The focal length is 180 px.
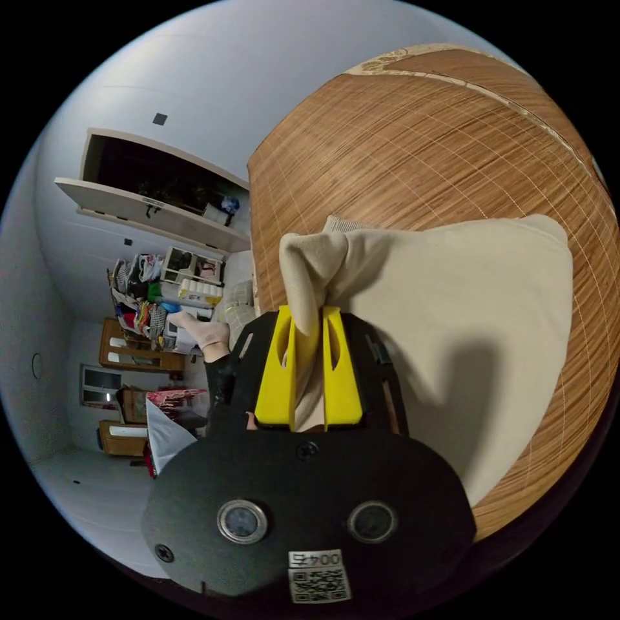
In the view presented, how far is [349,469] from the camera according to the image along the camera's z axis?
0.041 meters

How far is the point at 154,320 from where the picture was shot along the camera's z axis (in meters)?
1.926

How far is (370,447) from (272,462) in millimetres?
30

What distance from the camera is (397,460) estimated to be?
1.64 inches

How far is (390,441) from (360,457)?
0.012m

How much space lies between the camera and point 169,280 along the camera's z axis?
6.821ft

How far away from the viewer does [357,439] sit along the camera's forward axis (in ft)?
0.159

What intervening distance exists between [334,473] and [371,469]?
0.036 feet

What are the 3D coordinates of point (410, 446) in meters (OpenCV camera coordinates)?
(0.032, 0.043, 0.045)

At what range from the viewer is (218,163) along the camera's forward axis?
1.313 meters

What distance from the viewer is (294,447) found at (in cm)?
4.6

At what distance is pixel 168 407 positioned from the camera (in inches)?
37.01

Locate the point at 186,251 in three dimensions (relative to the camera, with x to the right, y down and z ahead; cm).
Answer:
(-185.1, -92.9, 218.8)

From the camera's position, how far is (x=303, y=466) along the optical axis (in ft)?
0.137

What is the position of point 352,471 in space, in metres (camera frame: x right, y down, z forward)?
(0.012, 0.046, 0.040)
